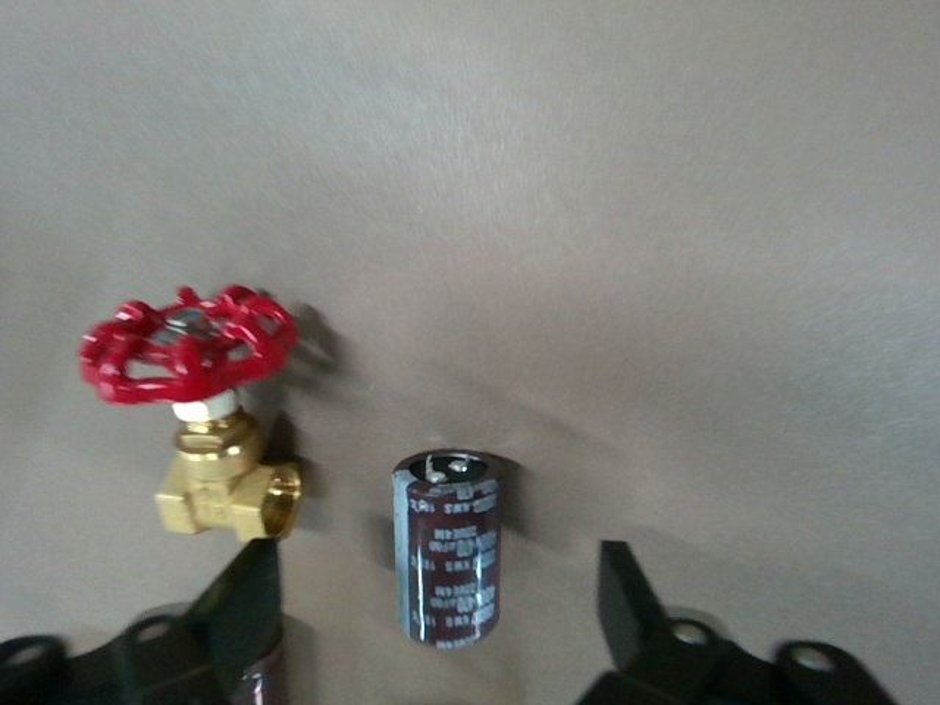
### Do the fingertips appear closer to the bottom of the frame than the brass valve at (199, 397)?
yes

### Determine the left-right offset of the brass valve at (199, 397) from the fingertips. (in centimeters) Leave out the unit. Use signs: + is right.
-5.4

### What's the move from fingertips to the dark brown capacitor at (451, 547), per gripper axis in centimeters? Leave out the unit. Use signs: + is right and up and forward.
+0.4, +1.5, -1.7

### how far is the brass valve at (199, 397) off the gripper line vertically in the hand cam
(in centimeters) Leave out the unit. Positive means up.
+5.6

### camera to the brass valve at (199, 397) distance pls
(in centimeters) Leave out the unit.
13.2

